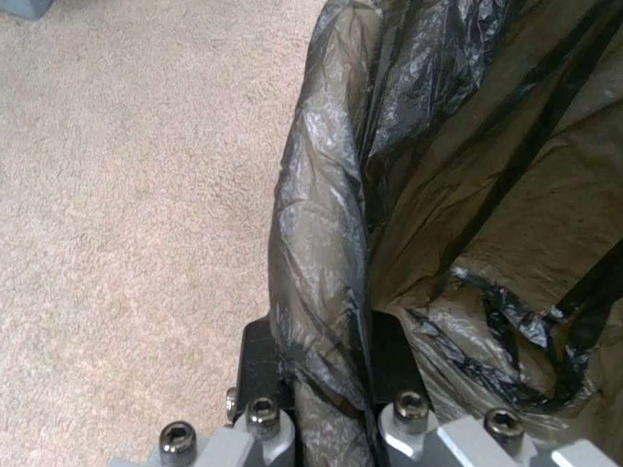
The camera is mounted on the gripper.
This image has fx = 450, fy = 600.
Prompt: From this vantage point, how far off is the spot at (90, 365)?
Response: 34.8 cm

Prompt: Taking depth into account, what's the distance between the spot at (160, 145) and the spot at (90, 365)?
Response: 18.0 cm

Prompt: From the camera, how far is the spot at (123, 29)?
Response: 52.4 cm

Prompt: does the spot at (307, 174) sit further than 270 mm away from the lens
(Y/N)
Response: N

